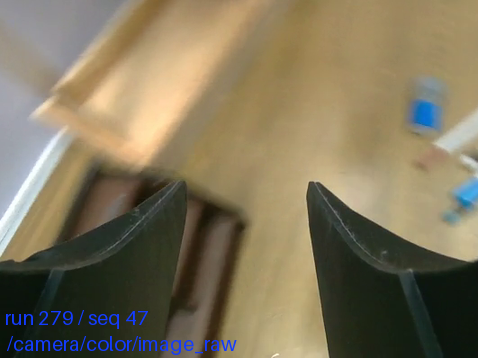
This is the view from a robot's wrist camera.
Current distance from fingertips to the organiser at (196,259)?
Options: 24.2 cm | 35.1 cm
24.2 cm
